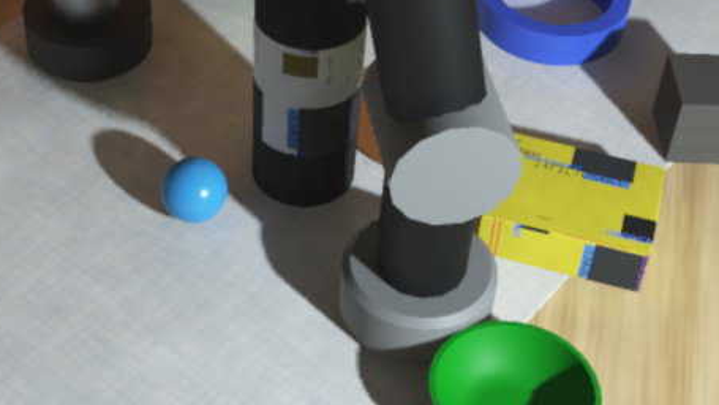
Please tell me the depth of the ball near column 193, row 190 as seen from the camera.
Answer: 29.1 inches.
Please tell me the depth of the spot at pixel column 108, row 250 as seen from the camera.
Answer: 29.4 inches.
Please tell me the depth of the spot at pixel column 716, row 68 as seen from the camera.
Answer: 32.2 inches.
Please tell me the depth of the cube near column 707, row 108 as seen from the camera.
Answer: 31.3 inches.
